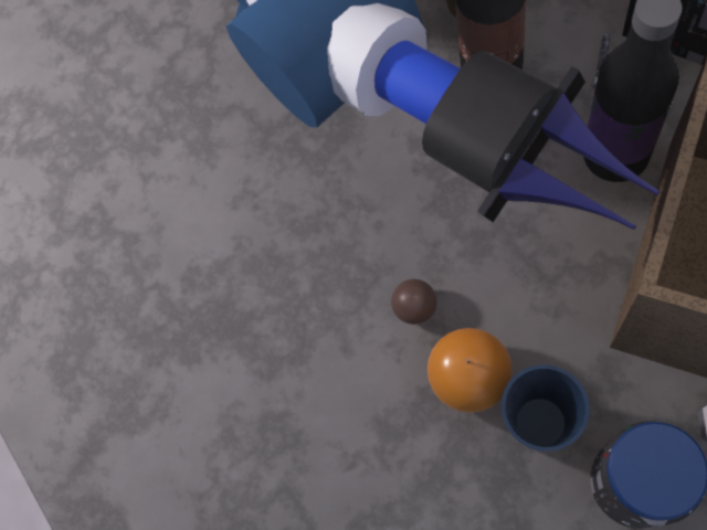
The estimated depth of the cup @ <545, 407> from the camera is 76.2 centimetres.
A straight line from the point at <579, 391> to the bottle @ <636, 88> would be 23.0 centimetres long.
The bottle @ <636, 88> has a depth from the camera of 66.9 centimetres.
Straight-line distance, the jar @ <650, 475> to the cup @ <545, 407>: 14.2 centimetres.
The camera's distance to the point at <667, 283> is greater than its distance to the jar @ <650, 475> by 14.9 centimetres.
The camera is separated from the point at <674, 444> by 63.3 centimetres.
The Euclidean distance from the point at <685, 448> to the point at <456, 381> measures 17.9 centimetres.
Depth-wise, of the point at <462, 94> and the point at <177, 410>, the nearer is the point at <462, 94>.
